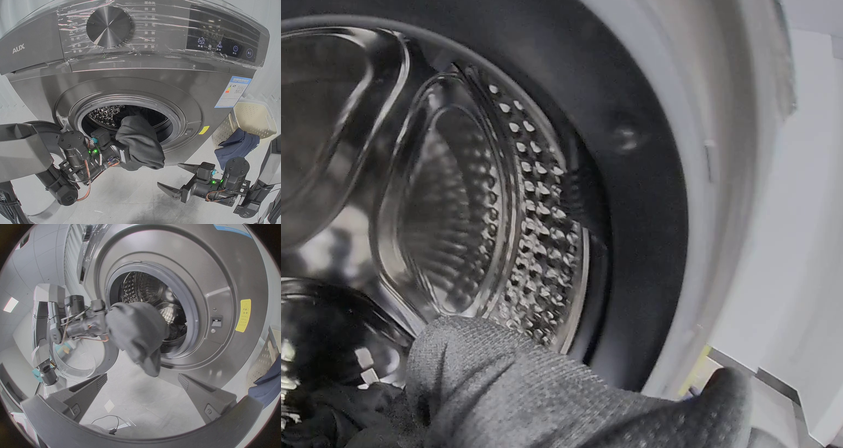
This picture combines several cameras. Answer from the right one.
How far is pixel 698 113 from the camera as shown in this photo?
13.9cm

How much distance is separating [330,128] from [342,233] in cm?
11.7

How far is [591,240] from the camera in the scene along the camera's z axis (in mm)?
177

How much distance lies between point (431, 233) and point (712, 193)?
0.308m

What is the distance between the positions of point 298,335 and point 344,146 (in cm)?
24.2

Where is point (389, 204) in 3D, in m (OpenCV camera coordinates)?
(-0.192, -0.031, 0.287)

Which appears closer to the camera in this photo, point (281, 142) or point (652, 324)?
point (652, 324)

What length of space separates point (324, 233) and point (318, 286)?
70mm

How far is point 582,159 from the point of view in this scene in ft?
0.467

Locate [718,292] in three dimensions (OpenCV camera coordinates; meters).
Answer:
(0.136, 0.052, 0.235)

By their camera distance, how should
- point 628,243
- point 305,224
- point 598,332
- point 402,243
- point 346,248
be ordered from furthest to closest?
point 402,243, point 346,248, point 305,224, point 598,332, point 628,243

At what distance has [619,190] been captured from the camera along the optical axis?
0.445ft

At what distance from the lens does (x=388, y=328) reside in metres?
0.314

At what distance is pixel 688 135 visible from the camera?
13.4 centimetres

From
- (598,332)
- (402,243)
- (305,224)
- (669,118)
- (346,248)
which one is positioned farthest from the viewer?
(402,243)

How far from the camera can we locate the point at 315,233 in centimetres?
23.0

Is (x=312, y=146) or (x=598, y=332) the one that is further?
(x=312, y=146)

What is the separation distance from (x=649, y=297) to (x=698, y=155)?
80 millimetres

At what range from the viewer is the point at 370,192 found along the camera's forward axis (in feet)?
0.877

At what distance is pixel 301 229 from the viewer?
21.8 cm

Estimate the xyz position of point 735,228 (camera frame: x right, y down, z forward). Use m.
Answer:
(0.136, -0.001, 0.217)

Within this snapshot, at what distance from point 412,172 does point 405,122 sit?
60mm

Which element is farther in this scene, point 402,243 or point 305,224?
point 402,243
